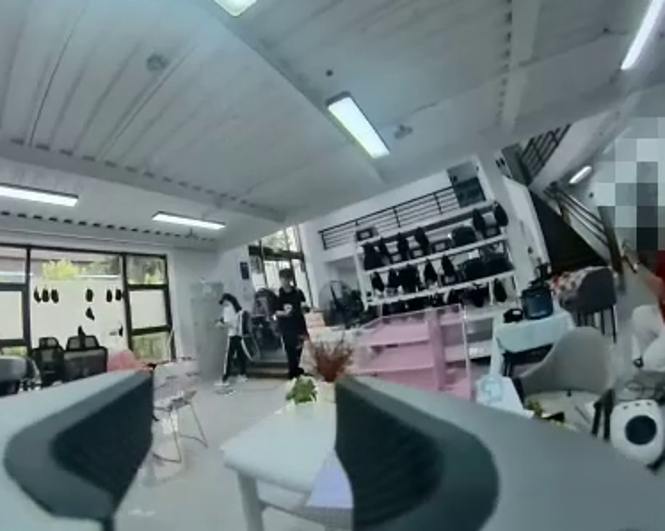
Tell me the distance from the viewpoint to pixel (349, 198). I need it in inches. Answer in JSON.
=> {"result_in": 177.7}
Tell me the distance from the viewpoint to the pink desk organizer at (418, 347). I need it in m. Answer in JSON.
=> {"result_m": 0.765}
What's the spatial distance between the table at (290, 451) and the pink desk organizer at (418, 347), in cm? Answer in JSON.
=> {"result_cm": 45.2}
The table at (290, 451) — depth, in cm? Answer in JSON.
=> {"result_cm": 67.0}
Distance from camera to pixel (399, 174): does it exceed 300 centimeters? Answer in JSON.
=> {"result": true}
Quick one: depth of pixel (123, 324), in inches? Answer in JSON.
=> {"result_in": 145.4}
